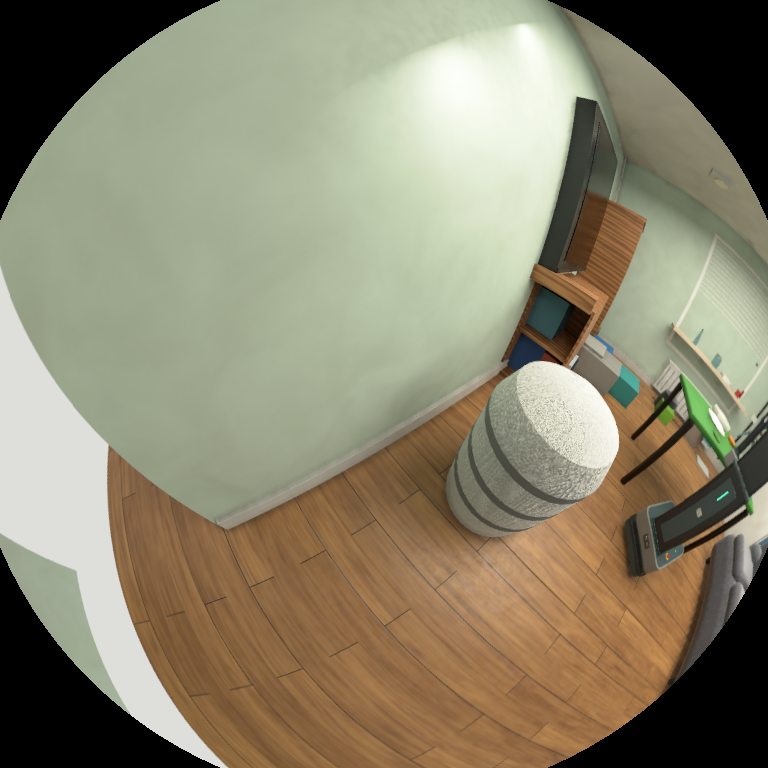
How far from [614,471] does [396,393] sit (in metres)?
1.837

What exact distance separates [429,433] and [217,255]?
4.434 feet

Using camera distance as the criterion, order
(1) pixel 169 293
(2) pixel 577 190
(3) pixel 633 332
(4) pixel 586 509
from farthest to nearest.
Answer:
1. (3) pixel 633 332
2. (4) pixel 586 509
3. (2) pixel 577 190
4. (1) pixel 169 293

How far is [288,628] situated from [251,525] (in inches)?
20.75

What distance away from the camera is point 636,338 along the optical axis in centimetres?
217.5

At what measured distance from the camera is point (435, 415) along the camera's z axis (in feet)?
5.068

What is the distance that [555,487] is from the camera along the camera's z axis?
0.586m

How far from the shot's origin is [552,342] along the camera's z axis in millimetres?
1523

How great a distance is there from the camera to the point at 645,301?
188.2 centimetres

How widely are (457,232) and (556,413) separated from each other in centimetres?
64.8

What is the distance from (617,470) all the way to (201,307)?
2.505 m

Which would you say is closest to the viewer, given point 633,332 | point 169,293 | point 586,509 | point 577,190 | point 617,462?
point 169,293

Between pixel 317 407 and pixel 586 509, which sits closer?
pixel 317 407

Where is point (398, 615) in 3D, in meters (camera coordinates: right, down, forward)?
(0.062, 0.986, 0.749)

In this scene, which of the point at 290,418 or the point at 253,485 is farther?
the point at 253,485

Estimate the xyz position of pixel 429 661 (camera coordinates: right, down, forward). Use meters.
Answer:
(0.193, 1.176, 0.580)

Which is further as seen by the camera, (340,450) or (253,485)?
(340,450)

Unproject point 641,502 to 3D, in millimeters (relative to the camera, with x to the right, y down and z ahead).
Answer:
(2014, 927, 1054)

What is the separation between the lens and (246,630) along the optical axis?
588 mm

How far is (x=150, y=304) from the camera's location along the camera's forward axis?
0.318 metres

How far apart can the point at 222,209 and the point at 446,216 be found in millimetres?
608

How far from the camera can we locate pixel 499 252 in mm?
908

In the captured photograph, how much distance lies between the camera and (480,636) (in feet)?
2.149
